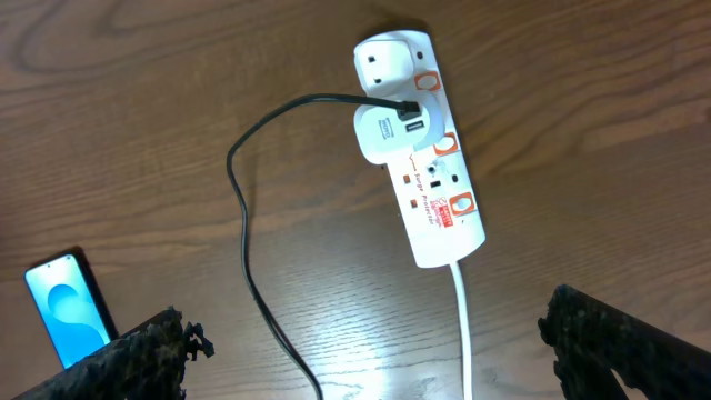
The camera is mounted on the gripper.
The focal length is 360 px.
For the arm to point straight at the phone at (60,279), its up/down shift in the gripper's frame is 6.7 inches down.
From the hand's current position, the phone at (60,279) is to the left.
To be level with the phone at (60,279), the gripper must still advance 9.6 inches.
